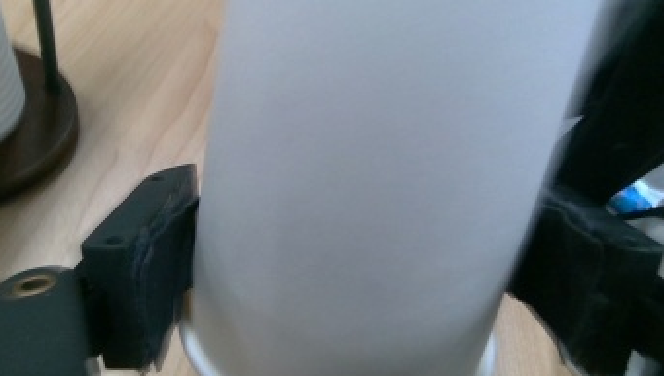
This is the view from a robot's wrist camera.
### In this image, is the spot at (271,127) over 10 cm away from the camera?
No.

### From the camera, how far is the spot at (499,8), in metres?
0.054 m.

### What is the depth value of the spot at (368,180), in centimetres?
6.2 cm.

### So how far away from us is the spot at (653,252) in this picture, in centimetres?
6.9 cm.

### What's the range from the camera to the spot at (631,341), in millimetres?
74 mm.

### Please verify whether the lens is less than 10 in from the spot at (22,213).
Yes.

